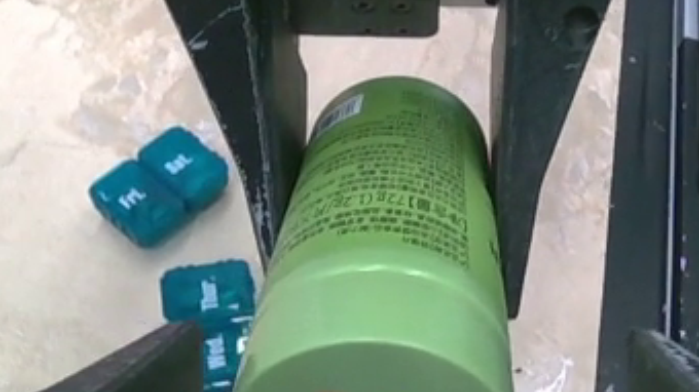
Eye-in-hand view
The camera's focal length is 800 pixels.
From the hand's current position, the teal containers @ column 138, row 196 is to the left.
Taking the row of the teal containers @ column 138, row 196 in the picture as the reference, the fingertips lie below it.
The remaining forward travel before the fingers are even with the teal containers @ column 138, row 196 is 17.9 cm.
